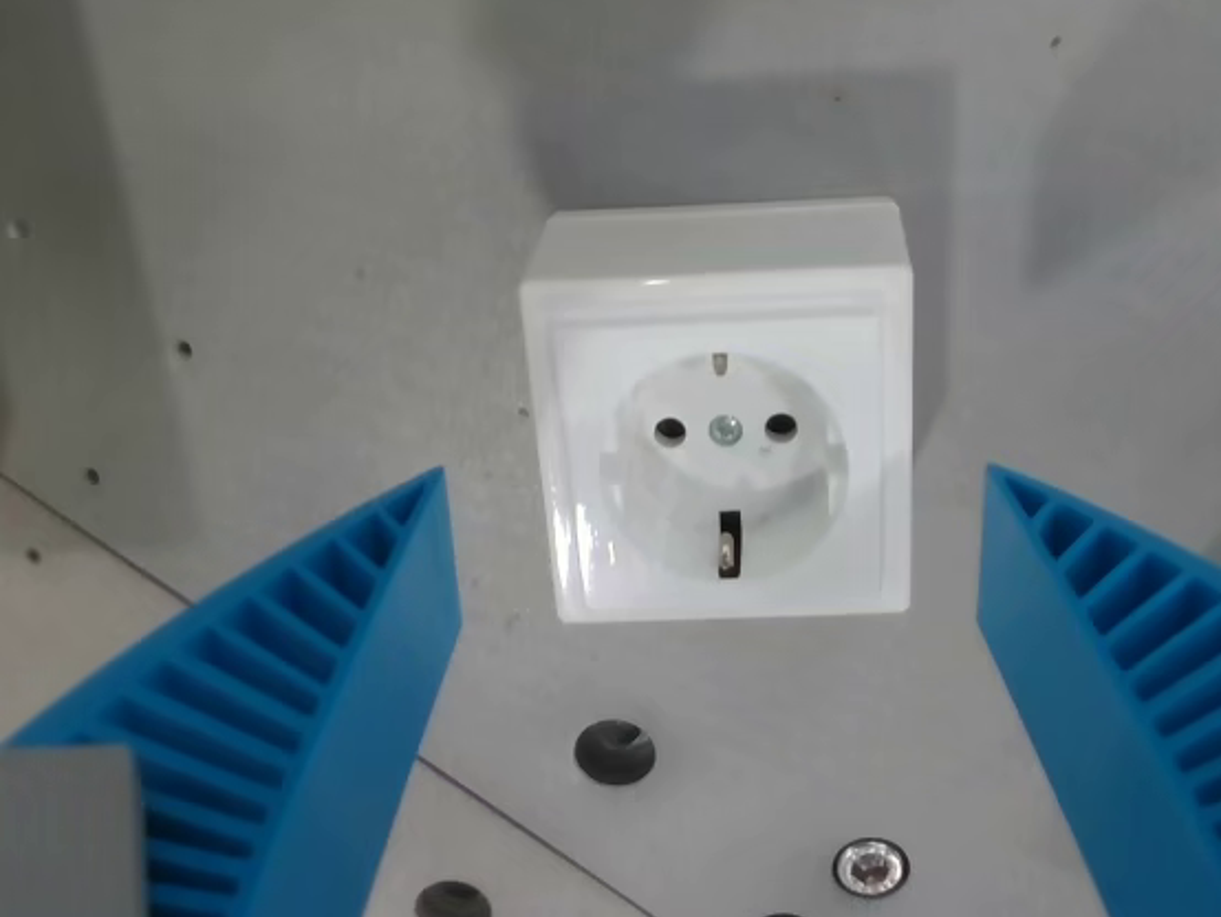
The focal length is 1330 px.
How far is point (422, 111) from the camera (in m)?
0.240
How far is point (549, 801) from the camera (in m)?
0.307
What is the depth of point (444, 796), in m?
0.308
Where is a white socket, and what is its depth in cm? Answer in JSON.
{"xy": [721, 347], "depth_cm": 20.4}
